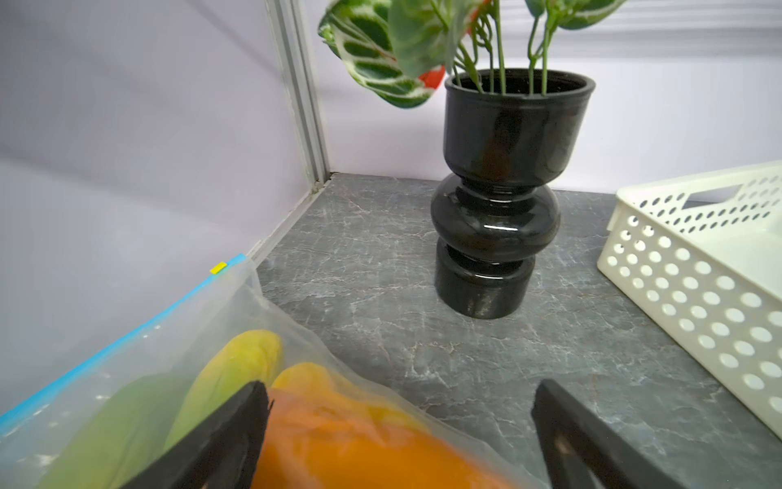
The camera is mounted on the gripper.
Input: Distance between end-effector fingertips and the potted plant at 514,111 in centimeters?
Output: Roughly 15.0 cm
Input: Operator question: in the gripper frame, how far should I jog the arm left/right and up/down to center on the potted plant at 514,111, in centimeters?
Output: 6.8 cm to the right, then 7.9 cm up
